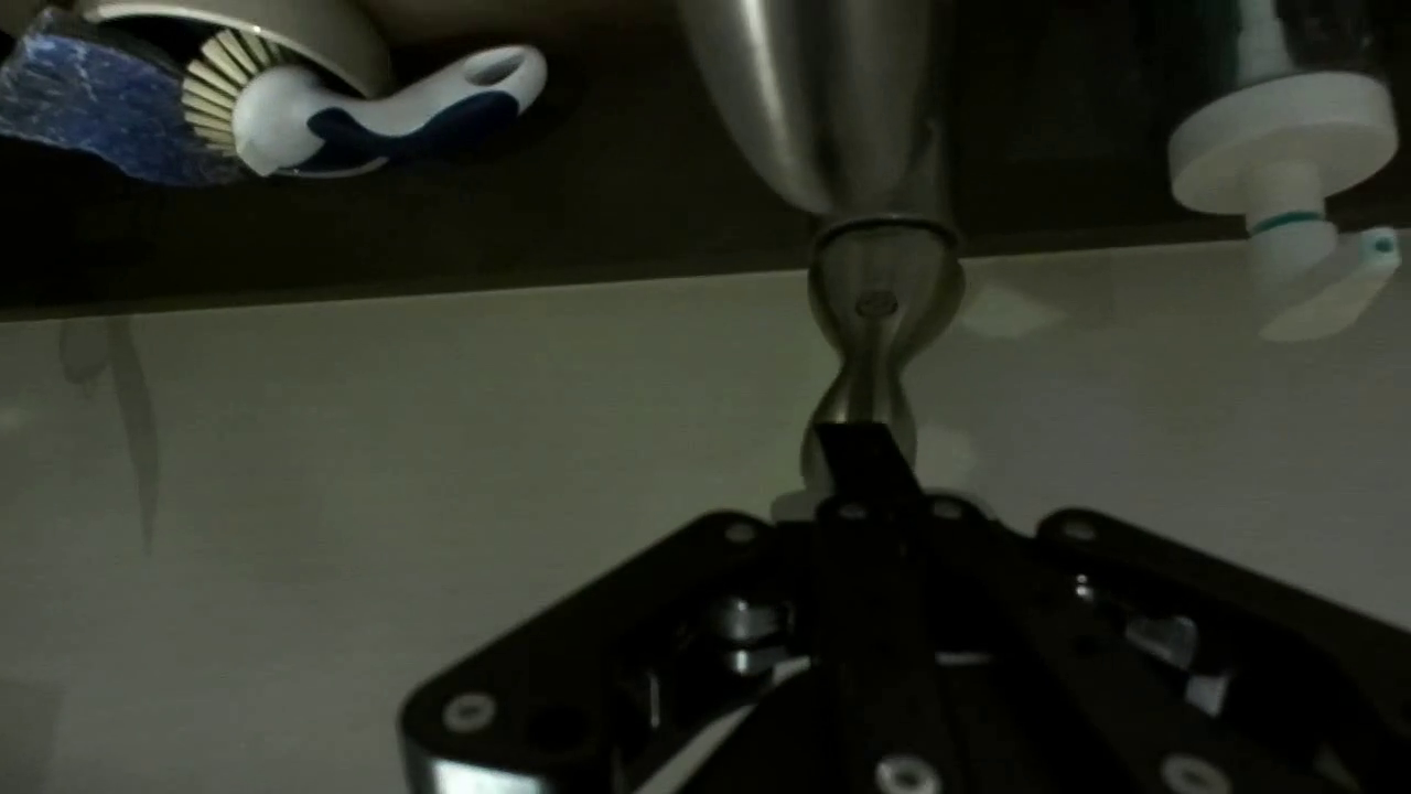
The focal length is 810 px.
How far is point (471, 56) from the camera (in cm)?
35.5
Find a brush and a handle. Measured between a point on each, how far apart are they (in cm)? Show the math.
Brush: at (267, 117), depth ≈ 35.1 cm
Handle: at (472, 97), depth ≈ 34.8 cm
Offset across the image ≈ 9.0 cm
Depth offset = 35.1 - 34.8 = 0.3 cm
Distance = √(offset across the image² + depth offset²) = √(9.0² + 0.3²) = 9.0 cm
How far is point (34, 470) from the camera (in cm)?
47.8
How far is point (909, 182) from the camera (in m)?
0.244
